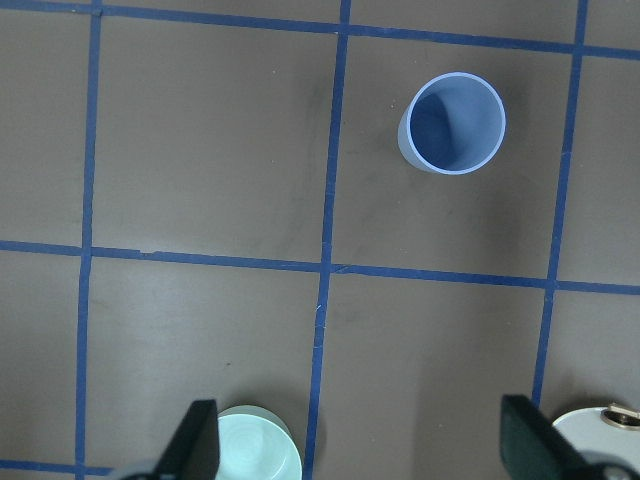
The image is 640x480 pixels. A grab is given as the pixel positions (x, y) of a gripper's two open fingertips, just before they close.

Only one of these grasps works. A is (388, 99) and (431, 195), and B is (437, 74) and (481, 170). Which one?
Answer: B

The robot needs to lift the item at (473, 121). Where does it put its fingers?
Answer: [[424, 80], [466, 177]]

